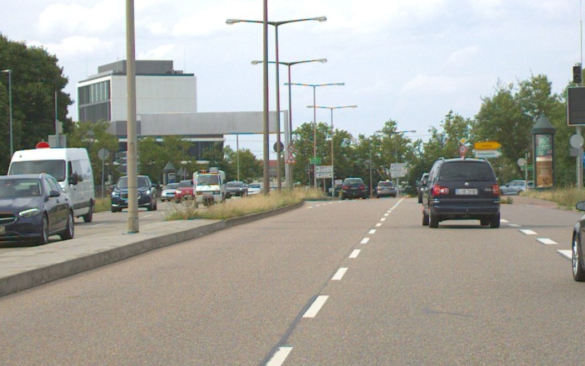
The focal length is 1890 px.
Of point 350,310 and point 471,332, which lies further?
point 350,310

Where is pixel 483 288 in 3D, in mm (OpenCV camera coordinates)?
(2351, 1290, 23190)

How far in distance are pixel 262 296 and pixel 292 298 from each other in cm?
41

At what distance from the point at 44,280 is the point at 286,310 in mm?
4118

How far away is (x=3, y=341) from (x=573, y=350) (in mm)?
4748

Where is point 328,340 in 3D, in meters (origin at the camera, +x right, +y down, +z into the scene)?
(0.30, 1.35, 16.22)

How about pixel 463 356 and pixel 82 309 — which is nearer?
pixel 463 356

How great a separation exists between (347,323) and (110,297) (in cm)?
409

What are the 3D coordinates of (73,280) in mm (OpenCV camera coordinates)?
(-2806, 1244, 24372)

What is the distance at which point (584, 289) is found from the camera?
75.1 feet

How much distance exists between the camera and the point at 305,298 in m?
21.4

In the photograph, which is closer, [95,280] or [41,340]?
[41,340]

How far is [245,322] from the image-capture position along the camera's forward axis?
59.5 feet

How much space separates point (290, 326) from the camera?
1757 cm

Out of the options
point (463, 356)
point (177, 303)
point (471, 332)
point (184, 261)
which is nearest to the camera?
point (463, 356)

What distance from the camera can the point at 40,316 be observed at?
735 inches

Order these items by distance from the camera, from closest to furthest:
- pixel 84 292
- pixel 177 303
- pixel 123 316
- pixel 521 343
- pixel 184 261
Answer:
1. pixel 521 343
2. pixel 123 316
3. pixel 177 303
4. pixel 84 292
5. pixel 184 261

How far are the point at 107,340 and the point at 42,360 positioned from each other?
184 centimetres

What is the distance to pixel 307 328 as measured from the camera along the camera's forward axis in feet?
57.2

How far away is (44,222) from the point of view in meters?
38.0

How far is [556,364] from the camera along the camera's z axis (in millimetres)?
14358

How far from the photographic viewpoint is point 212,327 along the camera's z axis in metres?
17.5

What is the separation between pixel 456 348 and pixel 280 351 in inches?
58.9
